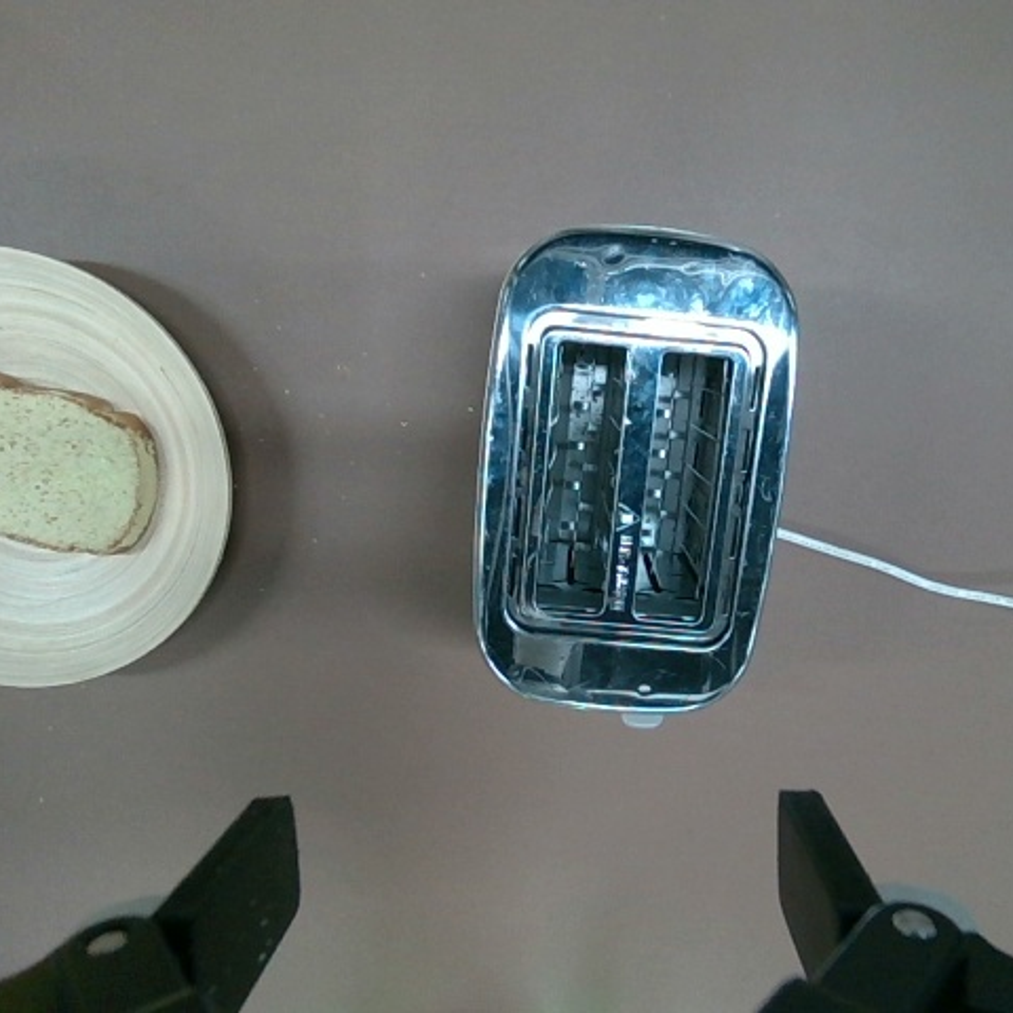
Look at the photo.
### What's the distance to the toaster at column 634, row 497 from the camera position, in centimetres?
41.6 centimetres

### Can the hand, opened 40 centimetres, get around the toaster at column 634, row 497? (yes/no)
yes

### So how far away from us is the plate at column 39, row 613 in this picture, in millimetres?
594 millimetres

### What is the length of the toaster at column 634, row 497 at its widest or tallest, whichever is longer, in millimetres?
247 millimetres

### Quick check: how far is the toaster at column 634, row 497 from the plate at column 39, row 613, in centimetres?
47.0 centimetres

